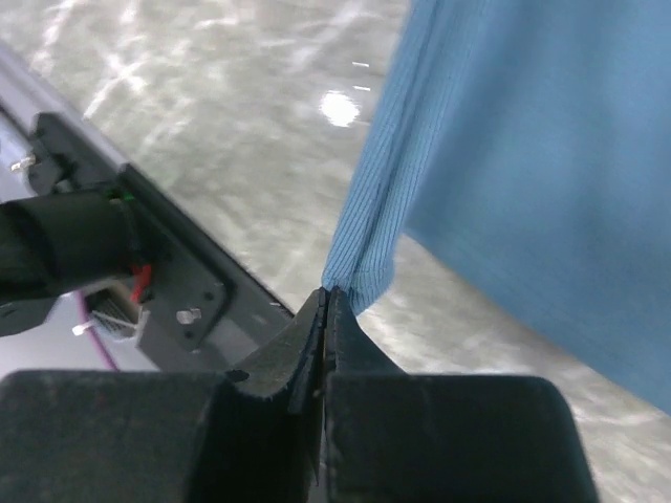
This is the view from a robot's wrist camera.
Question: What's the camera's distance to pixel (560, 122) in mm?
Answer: 159 millimetres

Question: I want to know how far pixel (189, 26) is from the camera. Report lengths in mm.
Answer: 231 millimetres

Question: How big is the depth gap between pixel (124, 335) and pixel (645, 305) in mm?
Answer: 168 millimetres

